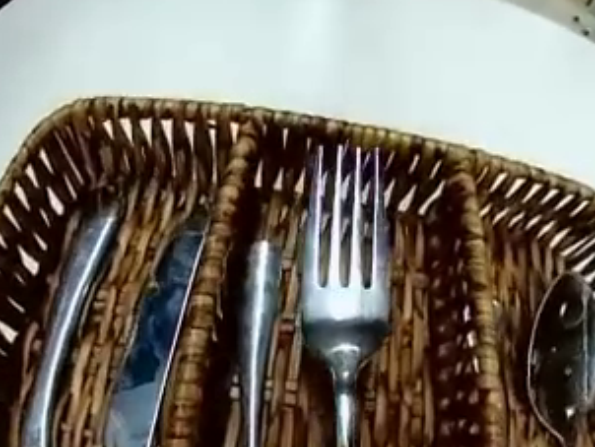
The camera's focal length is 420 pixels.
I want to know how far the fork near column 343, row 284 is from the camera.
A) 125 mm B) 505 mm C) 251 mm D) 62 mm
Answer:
A
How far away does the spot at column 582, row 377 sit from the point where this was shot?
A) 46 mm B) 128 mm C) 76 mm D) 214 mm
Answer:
B
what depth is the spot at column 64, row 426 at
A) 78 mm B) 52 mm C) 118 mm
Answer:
C
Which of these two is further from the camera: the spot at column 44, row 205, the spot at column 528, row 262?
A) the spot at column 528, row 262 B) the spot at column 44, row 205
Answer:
A
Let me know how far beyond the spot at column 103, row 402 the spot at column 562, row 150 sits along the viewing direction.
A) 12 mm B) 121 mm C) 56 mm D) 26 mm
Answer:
B
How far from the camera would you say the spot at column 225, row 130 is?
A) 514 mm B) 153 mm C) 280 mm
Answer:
B
